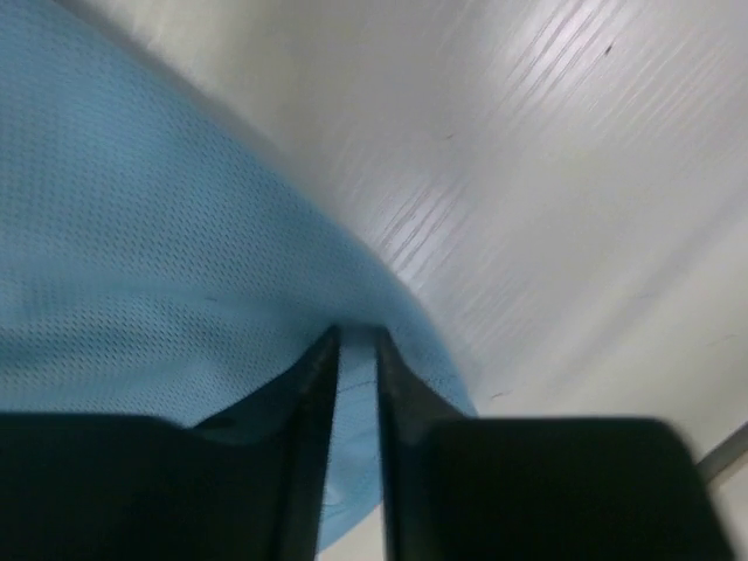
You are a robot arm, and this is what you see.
How big is the gap between the gripper tips and the fabric near [170, 275]? (Unit: meters) About 0.059 meters
